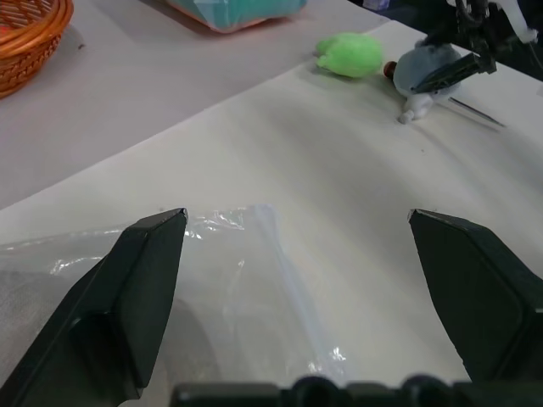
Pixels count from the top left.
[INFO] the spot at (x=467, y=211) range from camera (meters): 0.322
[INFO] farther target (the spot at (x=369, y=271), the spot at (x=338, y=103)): spot at (x=338, y=103)
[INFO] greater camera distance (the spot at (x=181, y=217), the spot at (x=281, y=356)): spot at (x=281, y=356)
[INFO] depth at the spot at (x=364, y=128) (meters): 0.393
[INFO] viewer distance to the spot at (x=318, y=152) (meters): 0.352
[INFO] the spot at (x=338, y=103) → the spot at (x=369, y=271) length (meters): 0.241
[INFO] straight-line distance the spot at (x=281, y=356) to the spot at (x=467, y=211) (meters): 0.234
